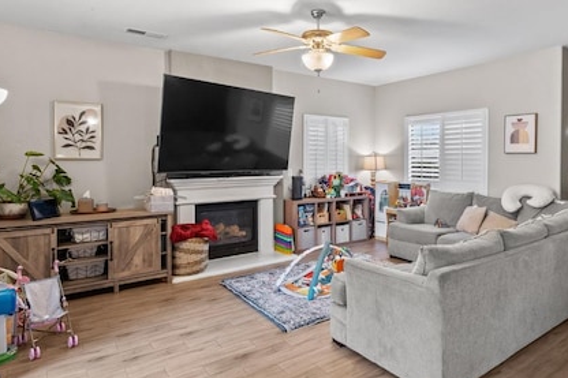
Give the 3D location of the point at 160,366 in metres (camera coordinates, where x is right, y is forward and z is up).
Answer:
(-0.81, 2.95, -1.19)

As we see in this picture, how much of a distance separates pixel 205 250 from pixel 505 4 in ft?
13.3

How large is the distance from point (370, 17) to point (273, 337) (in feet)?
9.49

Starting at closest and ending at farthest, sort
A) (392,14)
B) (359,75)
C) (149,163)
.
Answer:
(392,14)
(149,163)
(359,75)

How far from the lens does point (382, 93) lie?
22.2 feet

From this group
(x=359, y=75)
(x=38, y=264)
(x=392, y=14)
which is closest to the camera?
(x=392, y=14)

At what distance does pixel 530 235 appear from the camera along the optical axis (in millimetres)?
2696

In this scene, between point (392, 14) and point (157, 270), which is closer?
point (392, 14)

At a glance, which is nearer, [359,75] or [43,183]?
[43,183]

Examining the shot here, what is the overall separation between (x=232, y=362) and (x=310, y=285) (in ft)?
4.01

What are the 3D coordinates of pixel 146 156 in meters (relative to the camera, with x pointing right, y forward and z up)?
(-1.63, 5.12, 0.42)

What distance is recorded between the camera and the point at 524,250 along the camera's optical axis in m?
2.61

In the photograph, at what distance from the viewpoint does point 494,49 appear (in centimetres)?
435

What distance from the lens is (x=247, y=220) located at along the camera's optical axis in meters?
5.77

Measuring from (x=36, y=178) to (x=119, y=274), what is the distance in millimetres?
1294

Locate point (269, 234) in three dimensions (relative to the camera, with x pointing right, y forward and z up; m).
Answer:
(-0.17, 5.78, -0.62)

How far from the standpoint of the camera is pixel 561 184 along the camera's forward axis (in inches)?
167

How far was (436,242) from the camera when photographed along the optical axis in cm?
465

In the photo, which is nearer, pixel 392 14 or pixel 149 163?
pixel 392 14

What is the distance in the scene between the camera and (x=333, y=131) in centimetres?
647

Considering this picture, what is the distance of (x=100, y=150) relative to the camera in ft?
15.9

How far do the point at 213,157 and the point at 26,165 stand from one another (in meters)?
1.86

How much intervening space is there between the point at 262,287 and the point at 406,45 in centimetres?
314
